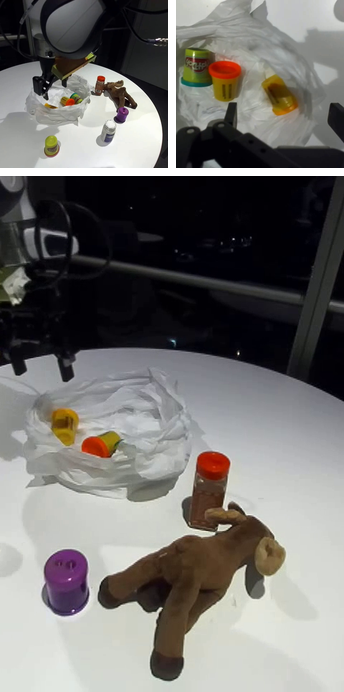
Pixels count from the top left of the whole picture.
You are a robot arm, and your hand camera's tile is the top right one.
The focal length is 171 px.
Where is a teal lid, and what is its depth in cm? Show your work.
Location: (196, 84)
Opposite edges: (181, 81), (209, 85)
Apparent size = √((209 - 181)² + (85 - 81)²) = 28 px
True size ≈ 4.4 cm
Depth = focal length × true size / apparent size = 171 × 4.4 / 28 = 26.9 cm
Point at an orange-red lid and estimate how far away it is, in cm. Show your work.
Location: (225, 73)
Opposite edges: (208, 69), (241, 69)
Apparent size = 241 - 208 = 33 px
True size ≈ 4.9 cm
Depth = focal length × true size / apparent size = 171 × 4.9 / 33 = 25.4 cm
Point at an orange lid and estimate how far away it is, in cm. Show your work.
Location: (285, 109)
Opposite edges: (273, 112), (298, 105)
Apparent size = √((298 - 273)² + (112 - 105)²) = 26 px
True size ≈ 4.0 cm
Depth = focal length × true size / apparent size = 171 × 4.0 / 26 = 26.3 cm
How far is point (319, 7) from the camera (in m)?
0.245
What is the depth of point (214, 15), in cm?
19.3
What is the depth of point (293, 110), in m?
0.276
